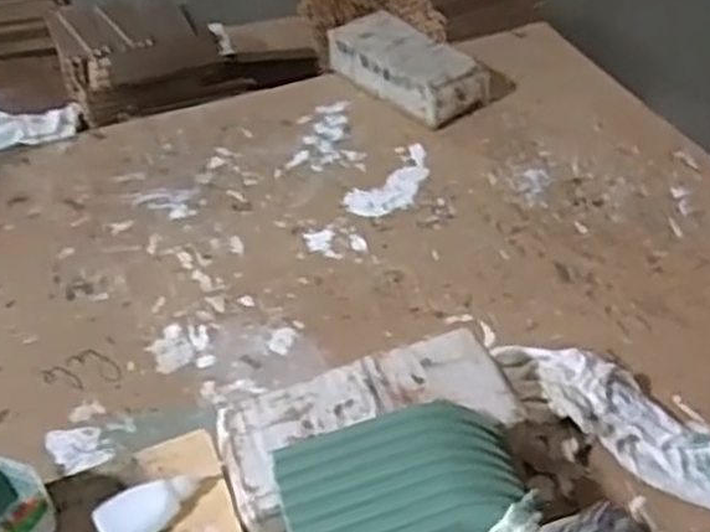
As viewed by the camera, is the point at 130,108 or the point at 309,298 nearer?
the point at 309,298

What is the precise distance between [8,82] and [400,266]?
1983 mm

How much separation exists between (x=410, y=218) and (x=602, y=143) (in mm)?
288

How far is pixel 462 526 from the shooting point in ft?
1.803

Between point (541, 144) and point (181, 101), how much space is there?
1307 mm

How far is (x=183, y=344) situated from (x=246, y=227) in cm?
17.7

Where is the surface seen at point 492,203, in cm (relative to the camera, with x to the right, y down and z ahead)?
(16.2, -7.4, 101.3)

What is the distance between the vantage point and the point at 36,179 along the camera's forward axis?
1.060m

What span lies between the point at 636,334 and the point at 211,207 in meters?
0.502

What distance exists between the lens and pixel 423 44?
3.782 ft

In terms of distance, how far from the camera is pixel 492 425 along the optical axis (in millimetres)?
652

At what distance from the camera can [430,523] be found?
0.554 meters

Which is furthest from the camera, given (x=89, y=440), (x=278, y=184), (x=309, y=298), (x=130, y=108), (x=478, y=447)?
(x=130, y=108)

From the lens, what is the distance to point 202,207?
1026mm

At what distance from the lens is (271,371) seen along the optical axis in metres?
0.845

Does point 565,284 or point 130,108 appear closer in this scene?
point 565,284

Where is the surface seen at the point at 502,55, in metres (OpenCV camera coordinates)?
(0.218, -0.313, 1.267)

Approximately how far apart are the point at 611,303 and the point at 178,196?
1.699 feet

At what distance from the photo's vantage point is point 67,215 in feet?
3.327

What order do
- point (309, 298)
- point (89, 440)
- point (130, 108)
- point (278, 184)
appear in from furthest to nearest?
point (130, 108) → point (278, 184) → point (309, 298) → point (89, 440)

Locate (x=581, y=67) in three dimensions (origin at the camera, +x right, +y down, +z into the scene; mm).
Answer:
(326, -287, 1224)

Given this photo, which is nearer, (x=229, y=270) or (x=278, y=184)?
(x=229, y=270)

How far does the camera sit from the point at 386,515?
1.850ft
